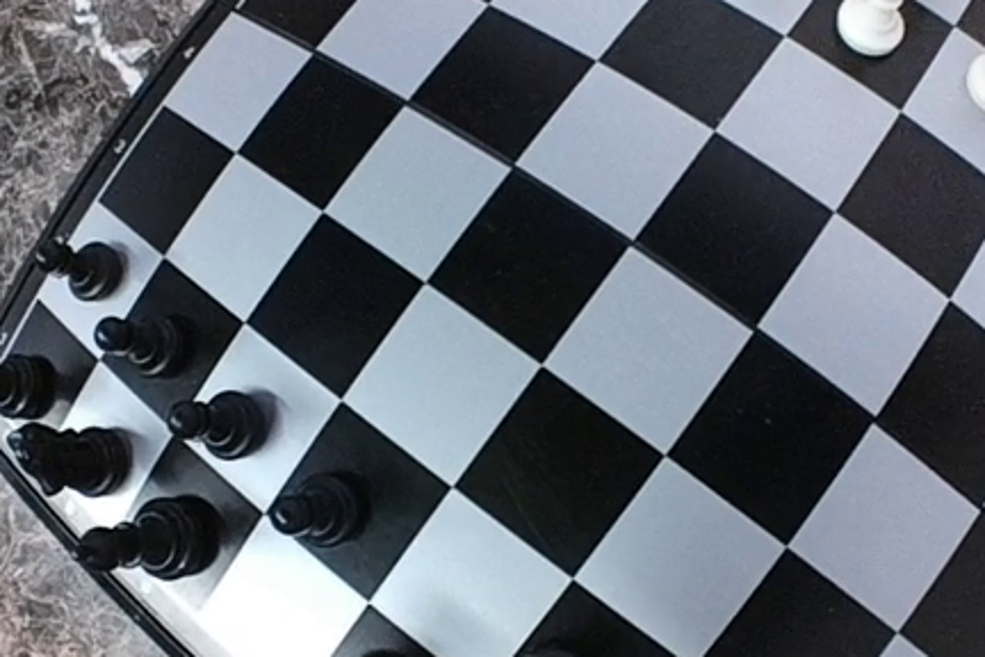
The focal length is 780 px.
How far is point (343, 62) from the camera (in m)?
0.174
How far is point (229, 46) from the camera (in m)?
0.180
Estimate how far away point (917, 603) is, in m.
0.147
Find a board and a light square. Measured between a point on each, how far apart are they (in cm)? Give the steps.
Board: at (728, 361), depth ≈ 15.6 cm
Light square: at (682, 560), depth ≈ 15.6 cm
Gap in the image plane ≈ 4.2 cm
Depth gap = 15.6 − 15.6 = 0.0 cm
Total distance = √(gap in the image plane² + depth gap²) = √(4.2² + 0.0²) = 4.2 cm
